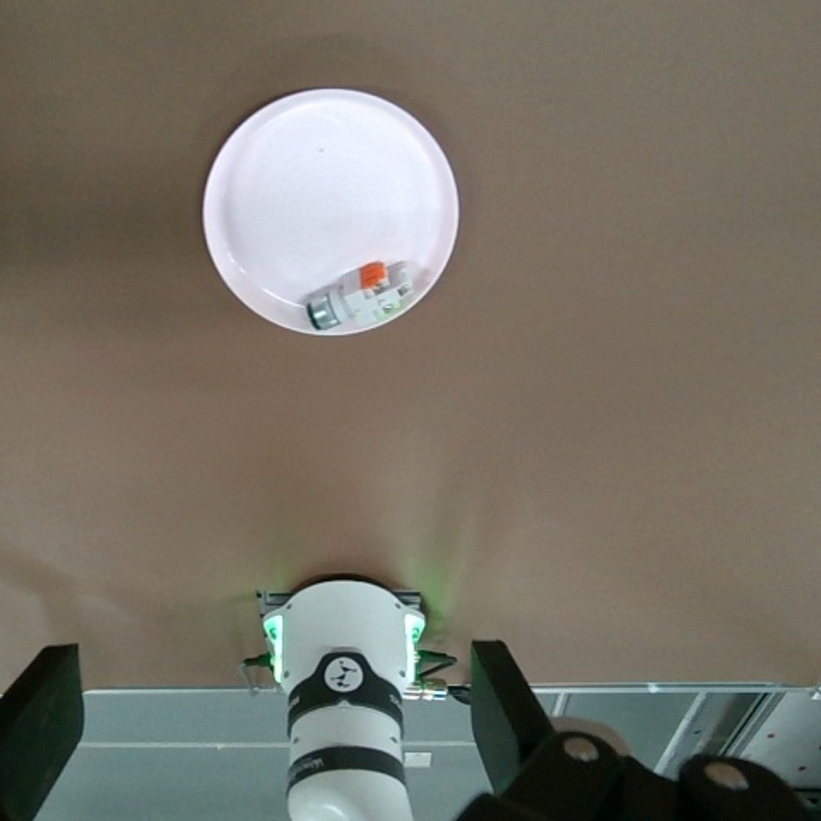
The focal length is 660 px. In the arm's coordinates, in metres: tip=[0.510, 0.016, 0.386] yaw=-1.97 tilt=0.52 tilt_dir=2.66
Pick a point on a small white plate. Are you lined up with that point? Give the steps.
Small white plate: at (329, 183)
Spot straight below the gripper: (321, 177)
Error right in the picture ≈ 0.005 m
Error up in the picture ≈ -0.005 m
Picture right, in the arm's axes = (cos(yaw), sin(yaw)) = (cos(-1.97), sin(-1.97)) = (-0.389, -0.921)
Picture up, in the arm's axes = (-sin(yaw), cos(yaw)) = (0.921, -0.389)
Move = error right × picture right + error up × picture up = 0.005 × (-0.389, -0.921) + (-0.005) × (0.921, -0.389) = (-0.007, -0.003) m
Target = tip + move = (0.510, 0.016) + (-0.007, -0.003) = (0.503, 0.013) m
Length of the move = √((-0.007)² + (-0.003)²) = 0.008 m
Lined up (within 0.02 m)? 0.008 < 0.02, so yes
